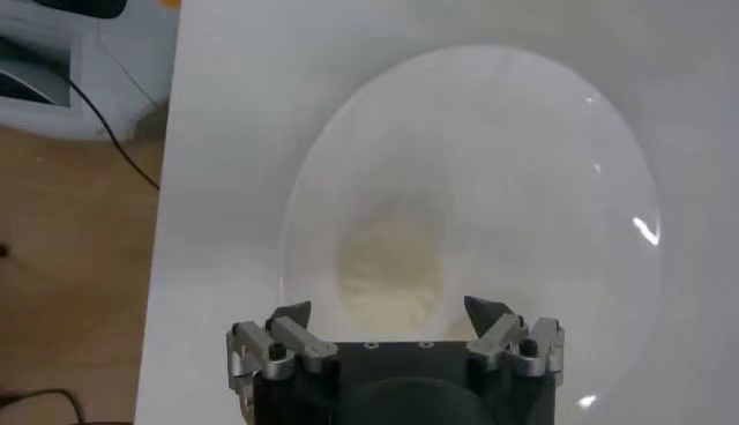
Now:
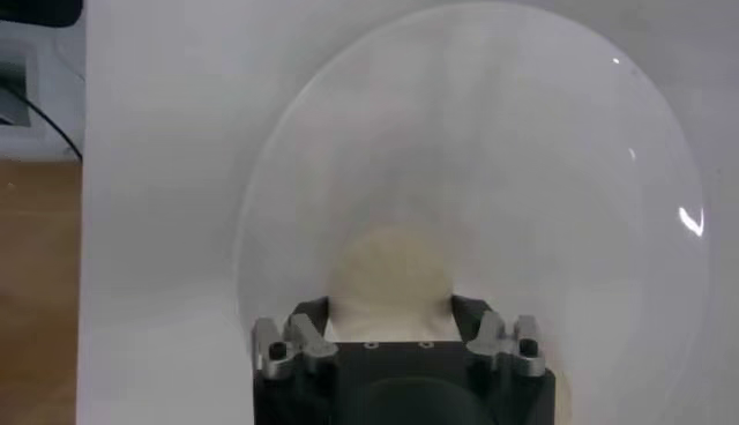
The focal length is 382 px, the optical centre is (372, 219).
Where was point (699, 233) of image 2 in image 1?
[654, 243]
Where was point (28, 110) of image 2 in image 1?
[70, 91]
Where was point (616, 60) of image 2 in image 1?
[590, 99]
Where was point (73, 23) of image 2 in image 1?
[116, 16]
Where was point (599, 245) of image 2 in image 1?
[570, 246]
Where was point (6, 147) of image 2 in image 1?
[46, 124]
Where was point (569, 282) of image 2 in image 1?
[544, 274]
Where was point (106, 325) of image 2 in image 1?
[172, 278]
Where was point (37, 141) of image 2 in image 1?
[73, 121]
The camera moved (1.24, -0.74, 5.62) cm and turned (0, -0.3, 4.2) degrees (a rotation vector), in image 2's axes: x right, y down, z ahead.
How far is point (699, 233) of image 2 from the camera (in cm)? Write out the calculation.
In image 1: (654, 243)
Lens distortion: small
With the camera's turn undone = (654, 243) rotated by (0, 0.3, -4.2) degrees = (658, 222)
Shift in x = 658 − 699 = -41 px
Pixels from centre = 658 − 372 = 286 px
Depth = (focal length × move right − pixels from centre × move ahead) ÷ shift = (382 × 1.24 − 286 × 5.62) ÷ (-41) = (473.68 − 1607.32) ÷ (-41) = -1133.64 ÷ (-41) = 27.6 cm
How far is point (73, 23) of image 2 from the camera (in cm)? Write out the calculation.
In image 1: (116, 16)
Lens distortion: small
With the camera's turn undone = (116, 16) rotated by (0, 0.3, -4.2) degrees = (105, 36)
Shift in x = 105 − 73 = 32 px
Pixels from centre = 105 − 372 = -267 px
Depth = (focal length × move right − pixels from centre × move ahead) ÷ shift = (382 × 1.24 − (-267) × 5.62) ÷ 32 = (473.68 − (-1500.54)) ÷ 32 = 1974.22 ÷ 32 = 61.7 cm
